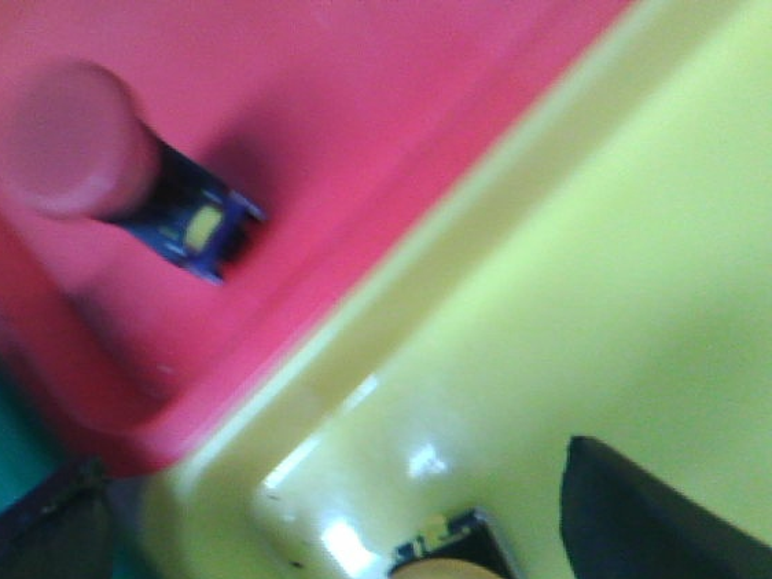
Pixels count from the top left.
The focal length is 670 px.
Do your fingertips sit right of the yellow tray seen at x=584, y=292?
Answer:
no
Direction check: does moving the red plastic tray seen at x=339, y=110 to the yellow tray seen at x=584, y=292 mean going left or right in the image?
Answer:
right
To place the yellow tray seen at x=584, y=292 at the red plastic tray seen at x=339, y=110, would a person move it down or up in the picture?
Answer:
up
